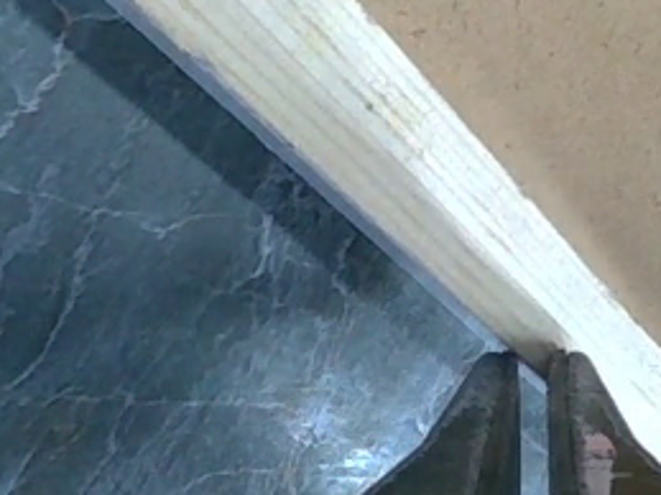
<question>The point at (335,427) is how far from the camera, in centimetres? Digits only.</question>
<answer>15.8</answer>
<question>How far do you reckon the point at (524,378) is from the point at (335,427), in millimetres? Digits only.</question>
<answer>27</answer>
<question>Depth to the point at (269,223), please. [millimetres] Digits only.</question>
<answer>139</answer>
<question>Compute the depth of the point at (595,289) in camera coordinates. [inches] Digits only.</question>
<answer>5.6</answer>
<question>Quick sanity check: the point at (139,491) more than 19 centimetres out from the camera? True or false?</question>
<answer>False</answer>
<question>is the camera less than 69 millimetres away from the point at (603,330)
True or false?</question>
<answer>False</answer>
